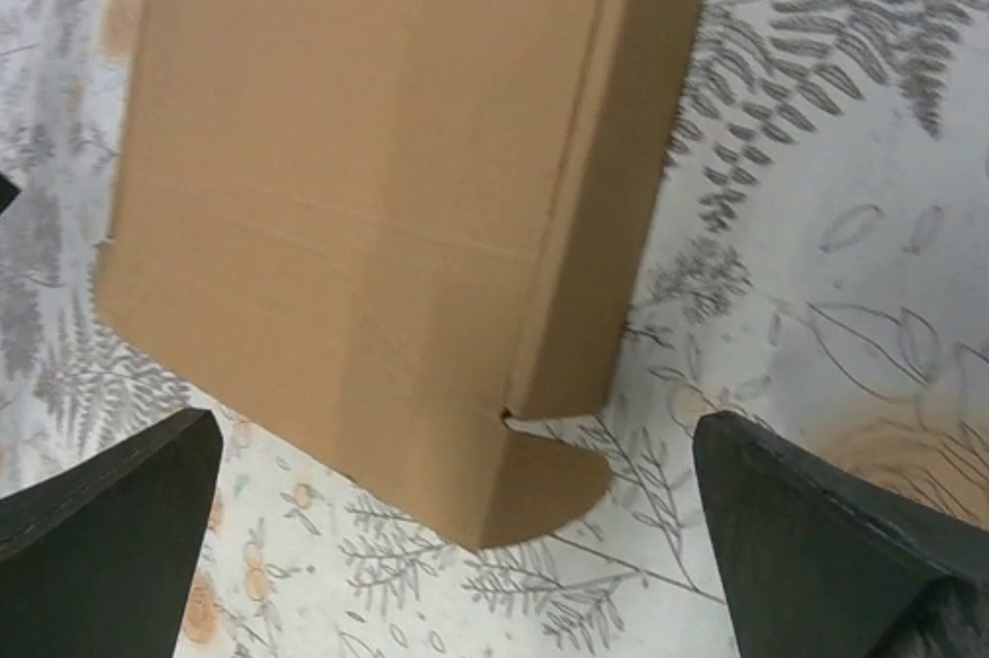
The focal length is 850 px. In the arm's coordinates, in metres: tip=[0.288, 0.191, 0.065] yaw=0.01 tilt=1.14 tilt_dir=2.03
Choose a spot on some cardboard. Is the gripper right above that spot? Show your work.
Cardboard: pixel (420, 10)
Going straight down, the gripper lands at: (640, 420)
Gap right in the image ≈ -0.035 m
Gap up in the image ≈ 0.096 m
Image right, in the arm's axes = (cos(yaw), sin(yaw)) = (cos(0.01), sin(0.01)) = (1.000, 0.010)
Image up, in the arm's axes = (-sin(yaw), cos(yaw)) = (-0.010, 1.000)
Move = gap right × image right + gap up × image up = -0.035 × (1.000, 0.010) + 0.096 × (-0.010, 1.000) = (-0.036, 0.096) m
New position = tip + move = (0.288, 0.191) + (-0.036, 0.096) = (0.252, 0.287) m
Length of the move = √((-0.036)² + 0.096²) = 0.103 m
Lined up (within 0.02 m)? 0.103 ≥ 0.02, so no
